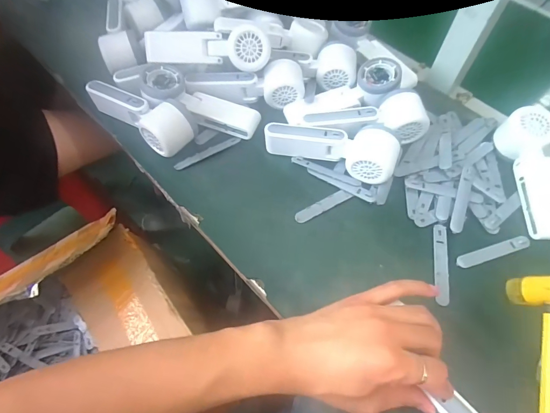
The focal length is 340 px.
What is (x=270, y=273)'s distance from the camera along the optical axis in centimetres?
38.4

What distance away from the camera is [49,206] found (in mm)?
766

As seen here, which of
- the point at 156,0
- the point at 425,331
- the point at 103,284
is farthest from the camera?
the point at 103,284

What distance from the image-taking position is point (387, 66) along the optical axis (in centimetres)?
46.7

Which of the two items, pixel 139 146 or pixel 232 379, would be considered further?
pixel 139 146

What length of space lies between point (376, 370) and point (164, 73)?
0.43 meters

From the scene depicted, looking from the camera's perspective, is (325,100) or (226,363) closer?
(226,363)

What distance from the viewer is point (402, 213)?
0.42m

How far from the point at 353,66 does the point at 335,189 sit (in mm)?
191

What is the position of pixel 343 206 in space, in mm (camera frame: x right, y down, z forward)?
(84, 0, 421)

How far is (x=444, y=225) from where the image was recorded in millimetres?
404

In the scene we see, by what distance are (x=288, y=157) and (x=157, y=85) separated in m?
0.20

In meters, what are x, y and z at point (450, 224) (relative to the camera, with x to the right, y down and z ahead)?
(0.207, 0.021, 0.402)

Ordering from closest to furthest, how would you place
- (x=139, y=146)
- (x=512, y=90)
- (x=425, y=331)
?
1. (x=425, y=331)
2. (x=139, y=146)
3. (x=512, y=90)

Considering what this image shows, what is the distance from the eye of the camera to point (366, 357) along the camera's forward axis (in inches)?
10.07

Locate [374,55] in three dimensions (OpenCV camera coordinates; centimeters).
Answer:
(15.6, -23.6, 53.2)

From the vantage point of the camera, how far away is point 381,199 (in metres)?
0.42

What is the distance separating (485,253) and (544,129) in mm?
174

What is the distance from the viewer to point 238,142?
46.4cm

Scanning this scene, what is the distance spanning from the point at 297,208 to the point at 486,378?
256 mm

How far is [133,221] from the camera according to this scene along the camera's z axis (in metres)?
1.11

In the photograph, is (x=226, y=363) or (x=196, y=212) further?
(x=196, y=212)

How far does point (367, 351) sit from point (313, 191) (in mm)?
217
